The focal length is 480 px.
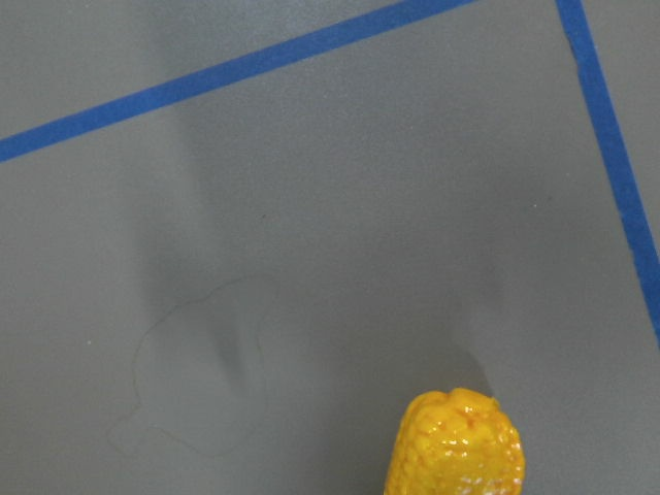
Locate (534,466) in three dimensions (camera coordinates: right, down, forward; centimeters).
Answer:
(8.9, 9.6, 20.6)

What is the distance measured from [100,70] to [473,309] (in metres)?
0.199

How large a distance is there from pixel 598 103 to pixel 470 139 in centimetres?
5.5

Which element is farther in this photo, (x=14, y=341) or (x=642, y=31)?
(x=14, y=341)

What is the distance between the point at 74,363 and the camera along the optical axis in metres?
0.221

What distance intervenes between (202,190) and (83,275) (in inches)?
2.72

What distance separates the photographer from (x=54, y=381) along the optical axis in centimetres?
22.2

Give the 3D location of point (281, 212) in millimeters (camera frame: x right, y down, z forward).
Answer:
(-22, -15, 212)

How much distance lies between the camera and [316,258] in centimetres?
21.1

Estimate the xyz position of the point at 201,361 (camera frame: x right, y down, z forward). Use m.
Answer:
(-0.059, 0.053, 0.217)

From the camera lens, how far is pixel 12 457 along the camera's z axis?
0.738 ft

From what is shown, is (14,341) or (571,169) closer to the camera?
(571,169)

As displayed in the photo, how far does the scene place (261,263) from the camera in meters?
0.213

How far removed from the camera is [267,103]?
0.211m

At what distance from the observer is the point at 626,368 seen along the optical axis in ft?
0.662

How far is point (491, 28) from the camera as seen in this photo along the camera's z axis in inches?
7.98

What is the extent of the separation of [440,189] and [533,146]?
43 millimetres

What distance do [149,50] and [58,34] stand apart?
0.044 meters

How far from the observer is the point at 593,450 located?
204 mm

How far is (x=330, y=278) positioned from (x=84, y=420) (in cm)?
13.4
